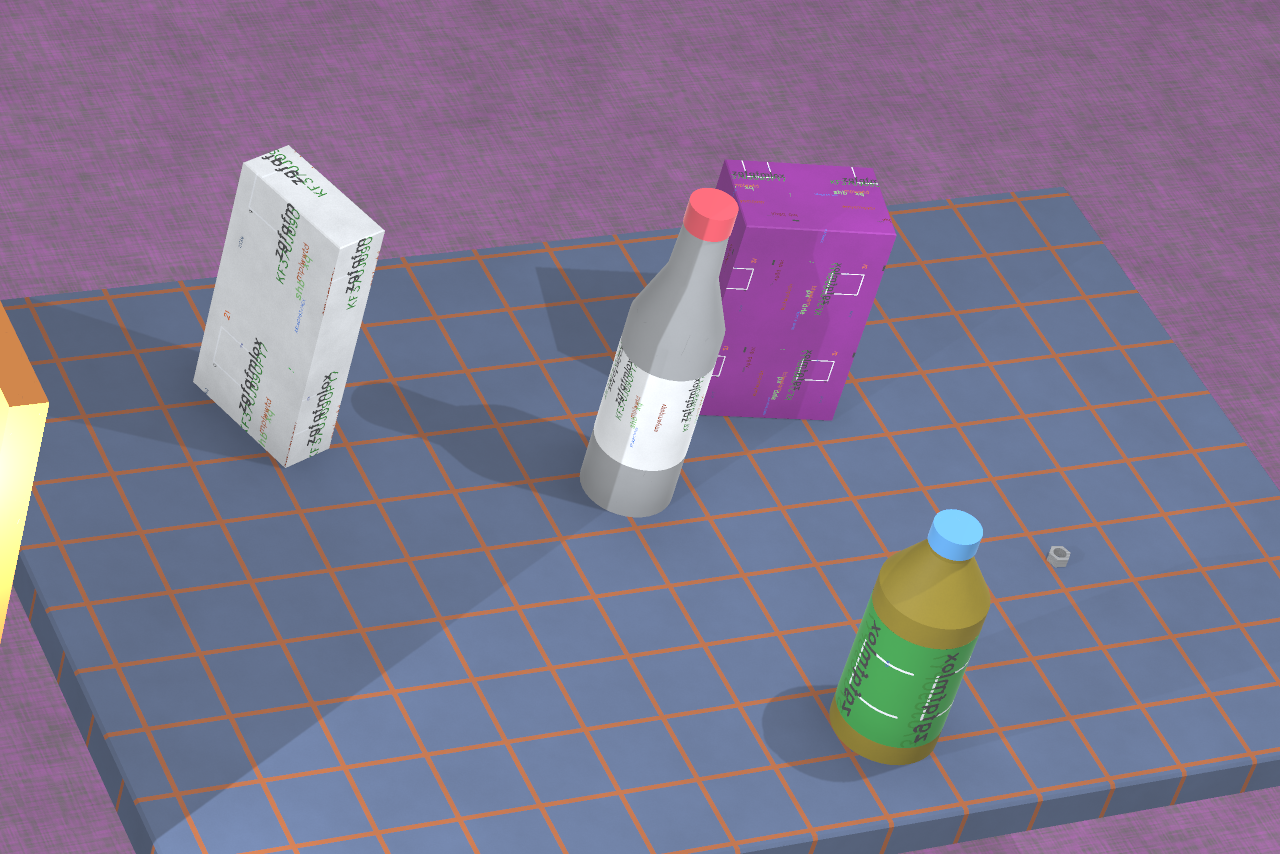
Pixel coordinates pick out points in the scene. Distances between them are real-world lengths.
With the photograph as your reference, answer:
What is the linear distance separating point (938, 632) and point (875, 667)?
0.053 m

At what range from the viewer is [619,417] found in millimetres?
2917

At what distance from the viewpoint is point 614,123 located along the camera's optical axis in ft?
14.077

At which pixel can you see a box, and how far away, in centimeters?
(287, 305), 286.1 centimeters

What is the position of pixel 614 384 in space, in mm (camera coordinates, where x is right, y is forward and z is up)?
(-16, 2913, 26)

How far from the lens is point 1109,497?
3.084 metres

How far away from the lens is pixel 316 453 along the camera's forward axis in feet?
9.627

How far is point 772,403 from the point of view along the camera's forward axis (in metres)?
3.054

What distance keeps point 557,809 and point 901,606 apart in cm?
23.3

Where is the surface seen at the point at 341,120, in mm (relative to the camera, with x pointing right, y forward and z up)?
(-264, 4201, 271)

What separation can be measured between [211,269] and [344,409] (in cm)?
105.7

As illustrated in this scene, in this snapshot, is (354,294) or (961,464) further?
(961,464)

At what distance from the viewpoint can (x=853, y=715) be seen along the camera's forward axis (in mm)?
2838

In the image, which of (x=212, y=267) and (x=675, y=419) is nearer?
(x=675, y=419)

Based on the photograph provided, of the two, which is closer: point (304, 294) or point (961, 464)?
point (304, 294)

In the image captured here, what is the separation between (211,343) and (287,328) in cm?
8.1

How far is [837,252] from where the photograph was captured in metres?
2.974

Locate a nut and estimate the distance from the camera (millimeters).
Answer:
(1060,553), 3026 millimeters

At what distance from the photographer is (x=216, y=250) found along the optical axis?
13.216ft
